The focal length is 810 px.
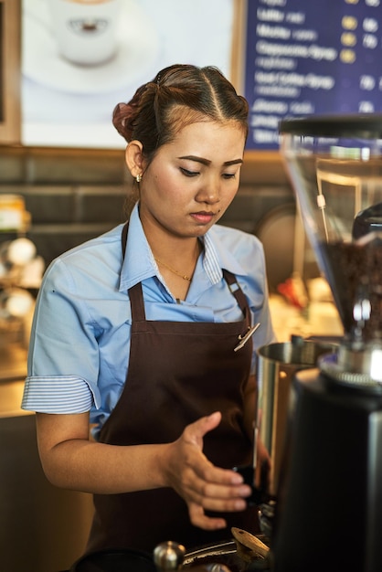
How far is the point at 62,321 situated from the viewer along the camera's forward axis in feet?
3.79

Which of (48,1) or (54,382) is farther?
(48,1)

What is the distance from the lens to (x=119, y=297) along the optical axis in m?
1.22

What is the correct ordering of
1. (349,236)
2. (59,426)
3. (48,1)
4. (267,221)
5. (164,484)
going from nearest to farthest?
(349,236) < (164,484) < (59,426) < (48,1) < (267,221)

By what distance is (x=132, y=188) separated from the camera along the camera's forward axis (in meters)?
1.39

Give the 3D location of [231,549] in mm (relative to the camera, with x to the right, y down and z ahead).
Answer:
(52, 338, 1034)

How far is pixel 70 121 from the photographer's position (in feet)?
7.58

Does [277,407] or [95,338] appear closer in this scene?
[277,407]

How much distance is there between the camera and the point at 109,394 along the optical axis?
1242mm

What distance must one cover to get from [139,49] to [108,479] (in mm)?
1618

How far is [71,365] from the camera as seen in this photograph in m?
1.14

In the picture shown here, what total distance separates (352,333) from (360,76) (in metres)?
2.21

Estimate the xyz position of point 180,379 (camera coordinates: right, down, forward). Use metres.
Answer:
(-0.02, 0.15, 1.26)

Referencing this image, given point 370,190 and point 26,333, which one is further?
point 26,333

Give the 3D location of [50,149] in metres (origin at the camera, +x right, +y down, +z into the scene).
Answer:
(-0.43, -0.41, 2.45)

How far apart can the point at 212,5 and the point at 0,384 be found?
4.29 feet

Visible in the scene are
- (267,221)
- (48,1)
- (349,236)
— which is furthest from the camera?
(267,221)

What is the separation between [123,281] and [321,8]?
1.81 meters

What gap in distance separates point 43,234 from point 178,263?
1233 mm

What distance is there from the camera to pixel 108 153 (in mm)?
2553

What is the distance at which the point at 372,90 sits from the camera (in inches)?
112

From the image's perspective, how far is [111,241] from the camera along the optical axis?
1.28m

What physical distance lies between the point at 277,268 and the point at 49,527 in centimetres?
143
